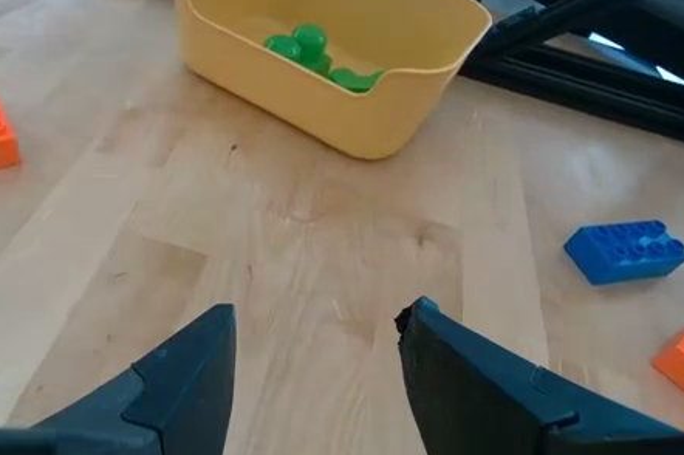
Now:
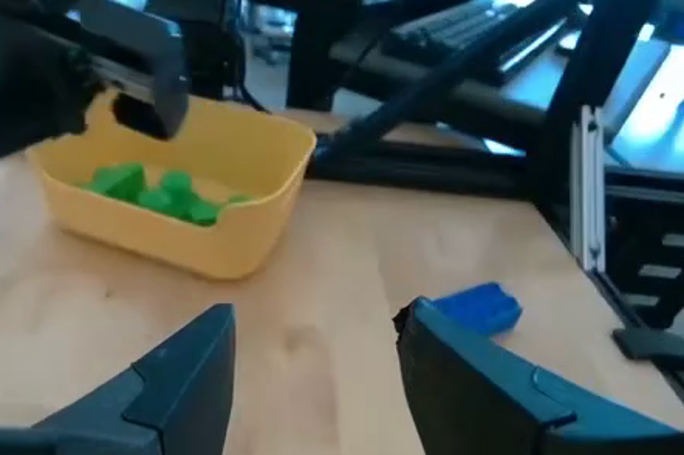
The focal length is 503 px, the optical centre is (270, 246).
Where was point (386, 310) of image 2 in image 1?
[525, 223]
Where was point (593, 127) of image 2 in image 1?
out of view
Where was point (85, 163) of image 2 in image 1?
[222, 7]
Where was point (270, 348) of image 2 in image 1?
[398, 236]
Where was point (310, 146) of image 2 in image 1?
[484, 27]
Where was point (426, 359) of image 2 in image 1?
on the gripper
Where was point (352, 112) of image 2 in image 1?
[505, 12]
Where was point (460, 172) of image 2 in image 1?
[629, 97]
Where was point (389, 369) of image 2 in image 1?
[523, 285]
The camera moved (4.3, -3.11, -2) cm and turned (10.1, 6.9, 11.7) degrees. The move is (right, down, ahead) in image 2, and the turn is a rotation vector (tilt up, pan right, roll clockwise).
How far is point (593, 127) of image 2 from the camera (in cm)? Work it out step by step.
Same point in image 1: out of view, so can't triangulate
Depth by eye: about 46.7 cm
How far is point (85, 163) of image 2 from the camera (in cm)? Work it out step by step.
Same point in image 1: (222, 7)
Lens distortion: small
With the camera's turn undone = (222, 7) rotated by (-10.1, -6.9, -11.7) degrees = (128, 123)
Parallax in x = 128 - 85 = 43 px
Pixels from centre = 128 - 270 = -142 px
Depth = (focal length * move right - pixels from centre * move ahead) / parallax = (503 * 4.3 - (-142) * (-2)) / 43 = (2162.9 - 284) / 43 = 1878.9 / 43 = 43.7 cm
